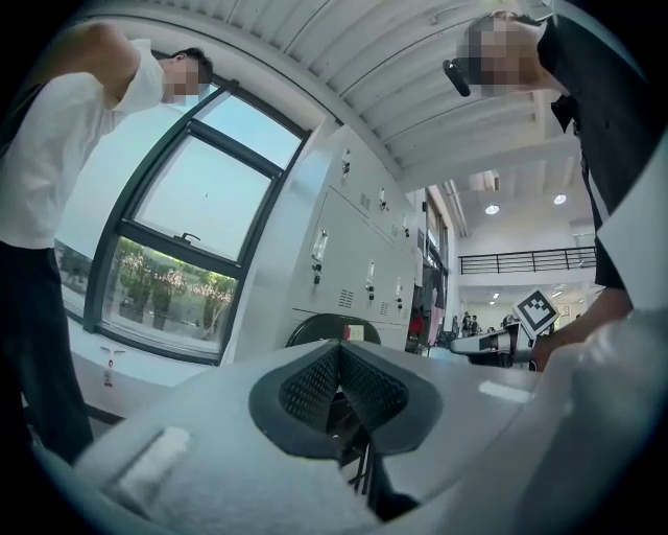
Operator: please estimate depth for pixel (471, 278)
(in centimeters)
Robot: 523.9
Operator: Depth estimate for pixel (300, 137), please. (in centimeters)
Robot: 133.7
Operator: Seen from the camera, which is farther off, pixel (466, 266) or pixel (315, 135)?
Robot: pixel (466, 266)
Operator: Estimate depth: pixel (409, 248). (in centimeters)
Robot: 101.1
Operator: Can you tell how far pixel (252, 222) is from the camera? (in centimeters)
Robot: 104.6
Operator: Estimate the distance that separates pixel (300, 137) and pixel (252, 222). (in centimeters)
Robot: 105.5
